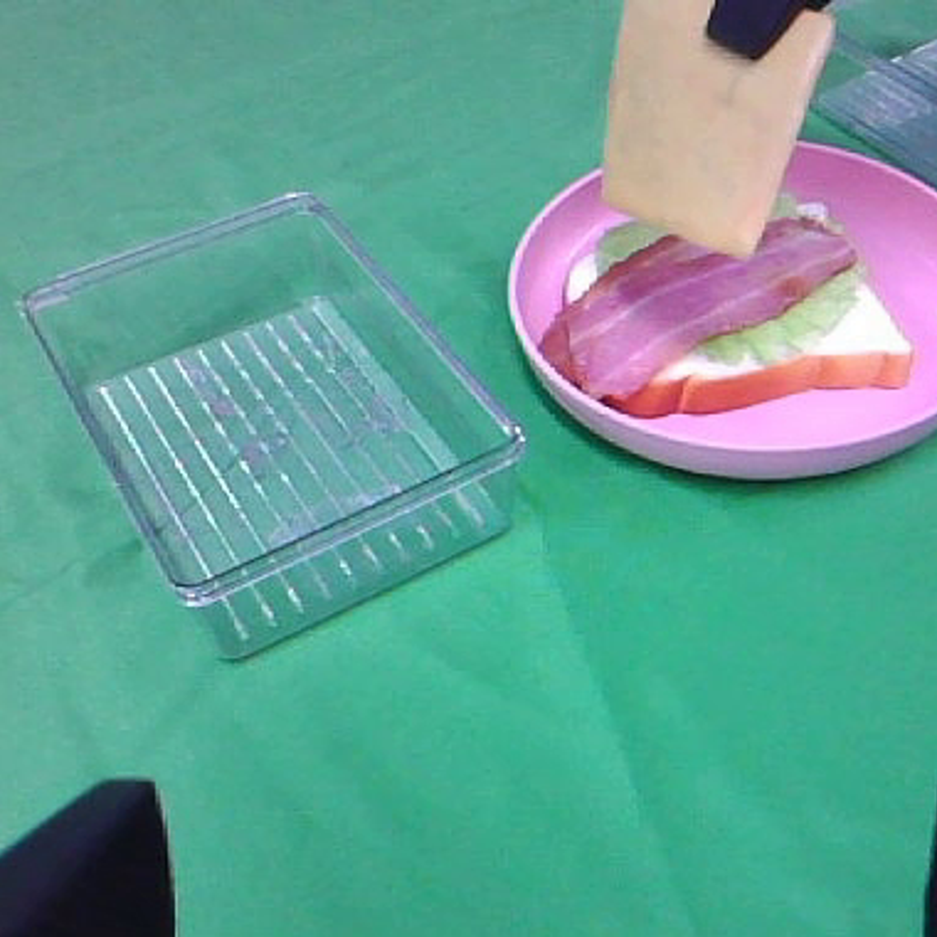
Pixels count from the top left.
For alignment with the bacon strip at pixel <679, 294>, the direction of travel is right.
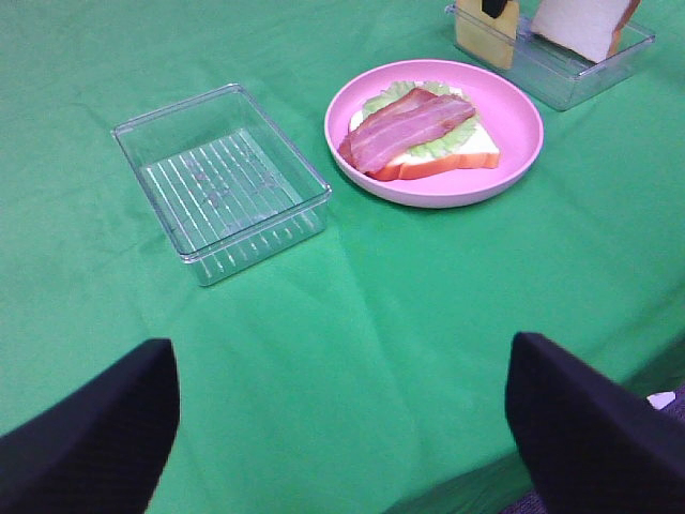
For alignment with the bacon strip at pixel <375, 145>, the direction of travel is right.
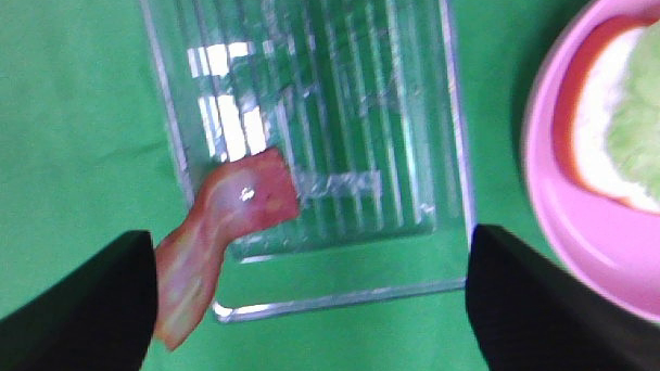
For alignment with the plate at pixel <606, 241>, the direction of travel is right.
